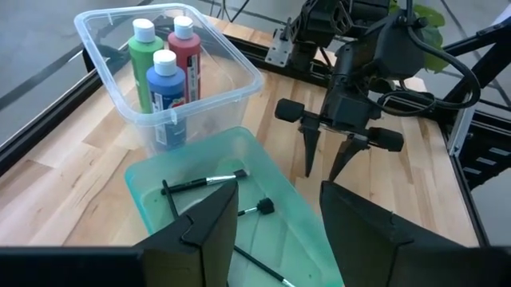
[request] When a scanner sweeps this picture from top to bottom, does it reach the dark-handled brush at (204,182) later than the blue-purple paint bottle at (165,74)?
[reply] yes
[request] When the gripper slides sideways to push the dark-handled brush at (204,182), which side of the gripper leads, left or right, from the camera's view?
[reply] left
